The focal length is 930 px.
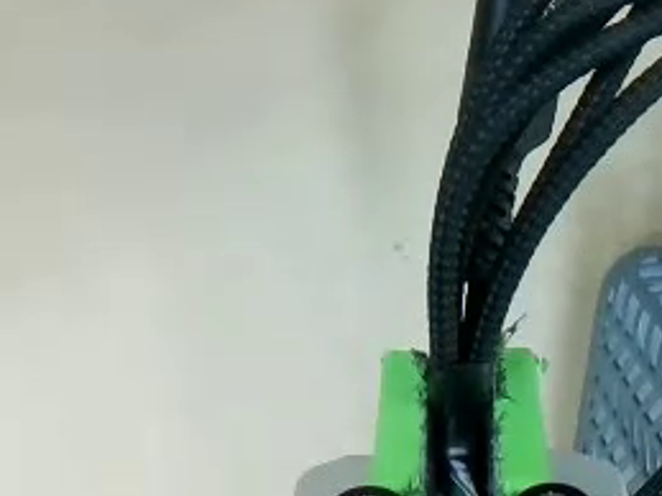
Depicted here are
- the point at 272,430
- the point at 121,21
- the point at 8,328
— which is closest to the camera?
the point at 121,21

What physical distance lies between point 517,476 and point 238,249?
0.733ft

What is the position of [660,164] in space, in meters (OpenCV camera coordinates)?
(0.121, -0.030, 0.324)

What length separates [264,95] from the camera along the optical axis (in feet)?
1.00

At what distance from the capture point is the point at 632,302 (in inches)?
12.50

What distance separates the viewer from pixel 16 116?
0.991 feet

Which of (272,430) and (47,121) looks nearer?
(47,121)

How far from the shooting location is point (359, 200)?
0.32m

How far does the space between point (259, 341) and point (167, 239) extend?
0.05 metres

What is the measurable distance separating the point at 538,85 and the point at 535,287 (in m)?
0.23

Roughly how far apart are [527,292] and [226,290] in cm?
11.2

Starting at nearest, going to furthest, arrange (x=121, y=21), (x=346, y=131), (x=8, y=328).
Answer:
(x=121, y=21)
(x=346, y=131)
(x=8, y=328)

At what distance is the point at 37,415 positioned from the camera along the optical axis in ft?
1.16

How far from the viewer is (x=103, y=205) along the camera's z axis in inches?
12.50

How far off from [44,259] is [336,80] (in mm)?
123

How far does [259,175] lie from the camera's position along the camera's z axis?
0.32 m

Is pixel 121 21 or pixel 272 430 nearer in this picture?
pixel 121 21

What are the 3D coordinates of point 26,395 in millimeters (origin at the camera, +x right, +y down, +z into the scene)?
(-120, 58, 348)

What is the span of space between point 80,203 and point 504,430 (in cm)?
22.6

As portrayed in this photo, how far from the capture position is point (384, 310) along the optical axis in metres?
0.34

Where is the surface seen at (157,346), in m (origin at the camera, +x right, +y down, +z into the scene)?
(-0.065, 0.037, 0.342)

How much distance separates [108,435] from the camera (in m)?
0.36
